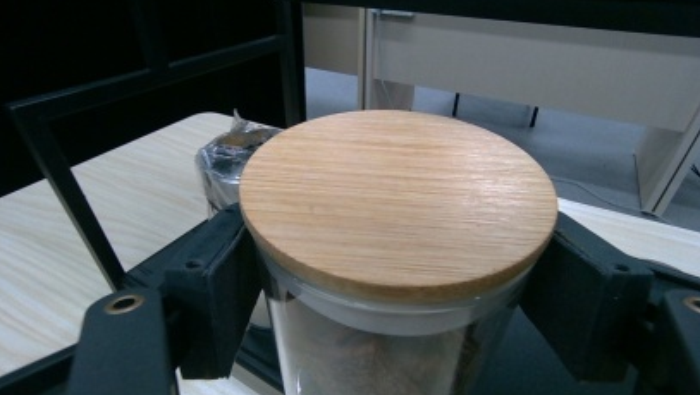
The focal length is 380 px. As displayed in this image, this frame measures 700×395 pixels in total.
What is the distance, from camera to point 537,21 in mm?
213

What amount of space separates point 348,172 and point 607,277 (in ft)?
0.157

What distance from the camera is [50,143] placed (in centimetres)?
19.3

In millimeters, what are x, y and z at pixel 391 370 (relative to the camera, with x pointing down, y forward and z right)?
(31, 67, 7)

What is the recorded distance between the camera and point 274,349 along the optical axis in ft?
0.698

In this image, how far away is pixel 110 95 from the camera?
21.1 centimetres

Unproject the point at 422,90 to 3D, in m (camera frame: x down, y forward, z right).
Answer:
(-0.681, 2.369, 0.458)

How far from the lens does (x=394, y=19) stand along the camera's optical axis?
1470 mm

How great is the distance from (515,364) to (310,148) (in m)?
0.194

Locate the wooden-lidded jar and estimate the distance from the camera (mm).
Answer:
(396, 217), 60 mm

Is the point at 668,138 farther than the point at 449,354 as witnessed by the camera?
Yes

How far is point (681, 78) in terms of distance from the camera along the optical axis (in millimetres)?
1154

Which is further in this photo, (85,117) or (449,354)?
(85,117)

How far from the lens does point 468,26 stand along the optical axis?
136.1 cm

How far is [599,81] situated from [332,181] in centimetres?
151.8

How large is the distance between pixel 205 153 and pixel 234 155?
0.014m

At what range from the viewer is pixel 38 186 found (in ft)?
1.223

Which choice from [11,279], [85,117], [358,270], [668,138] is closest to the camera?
[358,270]
